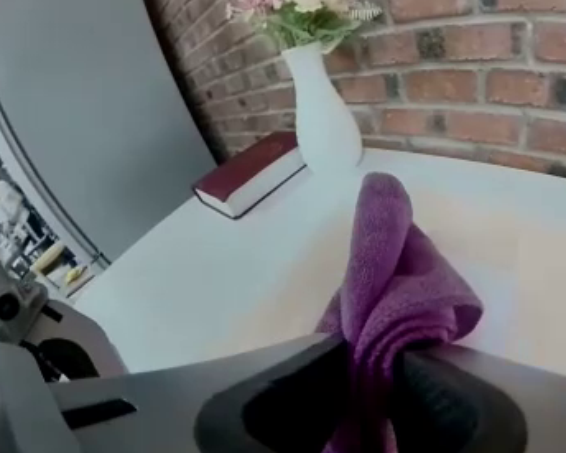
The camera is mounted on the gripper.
Input: Which is nearer to the camera, would you say: the spot at pixel x=259, y=269 or the spot at pixel x=278, y=109?
Output: The spot at pixel x=259, y=269
Input: Next: the spot at pixel x=277, y=358 or the spot at pixel x=357, y=66, which is closer to the camera?
Output: The spot at pixel x=277, y=358
Input: What distance separates the spot at pixel x=278, y=109 from the spot at pixel x=221, y=158? (in centimetres)
Output: 56.3 cm
Input: Please tell me the depth of the spot at pixel x=221, y=158 as seen from the camera. (in centimetres)
Output: 109.2 cm
Input: Camera-to-spot at pixel x=533, y=303 range? (in centimetres)
Output: 13.6 cm
